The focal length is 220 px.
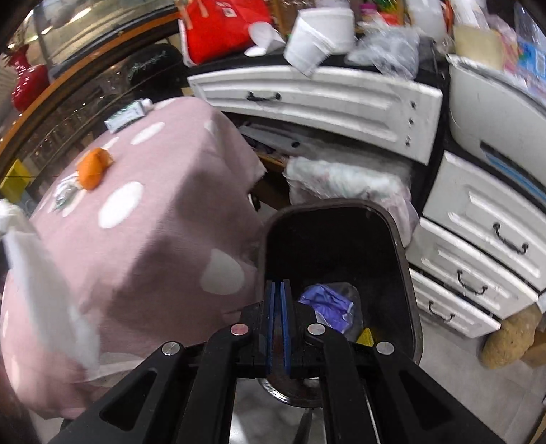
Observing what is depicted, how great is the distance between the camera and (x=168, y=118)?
1.119ft

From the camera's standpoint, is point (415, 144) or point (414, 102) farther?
point (415, 144)

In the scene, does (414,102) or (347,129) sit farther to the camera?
(347,129)

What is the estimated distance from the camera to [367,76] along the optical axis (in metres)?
0.280

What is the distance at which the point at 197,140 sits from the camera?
23.5 centimetres

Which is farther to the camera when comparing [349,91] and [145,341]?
[349,91]

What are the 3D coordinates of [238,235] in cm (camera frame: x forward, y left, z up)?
(30.3, 4.8, -1.8)

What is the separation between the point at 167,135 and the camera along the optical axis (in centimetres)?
27.9

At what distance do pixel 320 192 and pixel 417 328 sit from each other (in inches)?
15.90

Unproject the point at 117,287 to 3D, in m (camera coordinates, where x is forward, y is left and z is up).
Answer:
(0.129, 0.117, -0.047)

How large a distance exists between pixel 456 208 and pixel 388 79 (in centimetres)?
27.6

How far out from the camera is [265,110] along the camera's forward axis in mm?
516

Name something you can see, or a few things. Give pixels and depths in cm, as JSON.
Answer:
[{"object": "dark open-topped trash bin", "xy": [399, 250], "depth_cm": 26.4}]

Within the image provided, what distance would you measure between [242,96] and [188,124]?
31.6 cm

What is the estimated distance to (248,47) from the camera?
1.584 feet

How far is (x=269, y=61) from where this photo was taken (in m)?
0.401

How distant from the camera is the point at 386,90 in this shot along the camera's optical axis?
276 millimetres

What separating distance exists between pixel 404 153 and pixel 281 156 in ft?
1.360
